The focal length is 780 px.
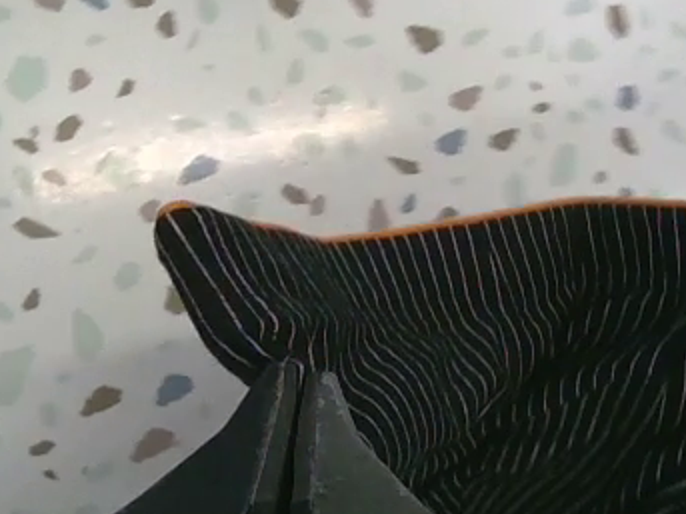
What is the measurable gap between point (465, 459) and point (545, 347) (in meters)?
0.039

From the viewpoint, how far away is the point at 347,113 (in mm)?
394

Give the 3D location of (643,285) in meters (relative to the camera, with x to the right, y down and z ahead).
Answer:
(0.085, 0.008, 0.219)

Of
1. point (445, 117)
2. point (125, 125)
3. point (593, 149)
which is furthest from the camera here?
point (593, 149)

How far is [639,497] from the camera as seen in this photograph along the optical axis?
208 mm

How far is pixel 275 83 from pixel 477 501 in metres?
0.239

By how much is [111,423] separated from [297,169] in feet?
0.482

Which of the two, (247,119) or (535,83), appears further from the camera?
(535,83)

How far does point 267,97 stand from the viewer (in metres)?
0.380

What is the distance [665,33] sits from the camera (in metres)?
0.468

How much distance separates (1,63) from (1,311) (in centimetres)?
10.8

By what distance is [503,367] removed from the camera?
217mm

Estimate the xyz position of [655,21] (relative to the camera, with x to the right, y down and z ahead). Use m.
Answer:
(0.187, -0.142, 0.466)

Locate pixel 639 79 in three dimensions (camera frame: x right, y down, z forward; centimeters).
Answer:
(17.5, -10.5, 45.9)

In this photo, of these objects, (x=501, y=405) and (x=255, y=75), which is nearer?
(x=501, y=405)

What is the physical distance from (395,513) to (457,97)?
0.357 meters

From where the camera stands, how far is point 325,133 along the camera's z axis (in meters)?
0.390

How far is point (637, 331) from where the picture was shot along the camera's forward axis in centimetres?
21.8

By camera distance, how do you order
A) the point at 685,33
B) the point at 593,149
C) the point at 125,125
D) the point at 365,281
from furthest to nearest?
the point at 685,33
the point at 593,149
the point at 125,125
the point at 365,281

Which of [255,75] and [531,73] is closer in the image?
[255,75]

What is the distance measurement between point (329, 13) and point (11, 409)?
0.787 feet

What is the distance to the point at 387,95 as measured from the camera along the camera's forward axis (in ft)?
1.319

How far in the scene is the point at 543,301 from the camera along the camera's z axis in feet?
0.725
